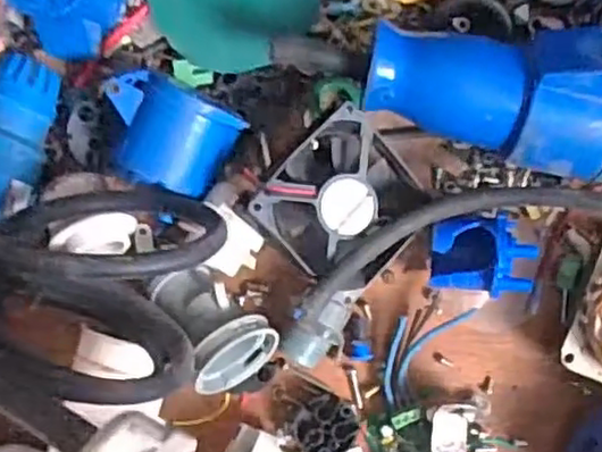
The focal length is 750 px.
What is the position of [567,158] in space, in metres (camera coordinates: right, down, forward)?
(0.143, -0.037, 0.393)

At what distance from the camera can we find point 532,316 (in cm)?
44.6

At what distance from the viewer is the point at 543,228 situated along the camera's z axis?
0.446m

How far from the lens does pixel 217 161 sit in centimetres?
43.4

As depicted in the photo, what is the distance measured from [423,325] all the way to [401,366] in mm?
28

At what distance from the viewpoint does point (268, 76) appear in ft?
1.499

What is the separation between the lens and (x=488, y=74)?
38.7 centimetres

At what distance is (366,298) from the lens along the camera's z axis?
1.474 feet

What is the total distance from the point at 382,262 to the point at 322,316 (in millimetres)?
47

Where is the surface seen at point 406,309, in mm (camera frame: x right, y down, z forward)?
(64, 51, 448)

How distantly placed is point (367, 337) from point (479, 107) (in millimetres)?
149

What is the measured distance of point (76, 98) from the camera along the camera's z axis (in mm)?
462

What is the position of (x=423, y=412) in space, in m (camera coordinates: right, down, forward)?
(0.070, 0.107, 0.415)

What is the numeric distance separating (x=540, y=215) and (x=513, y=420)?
5.04 inches

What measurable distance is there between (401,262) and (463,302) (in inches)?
1.78

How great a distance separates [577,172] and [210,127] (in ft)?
0.650

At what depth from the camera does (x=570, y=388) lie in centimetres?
43.6

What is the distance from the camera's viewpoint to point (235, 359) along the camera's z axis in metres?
0.430
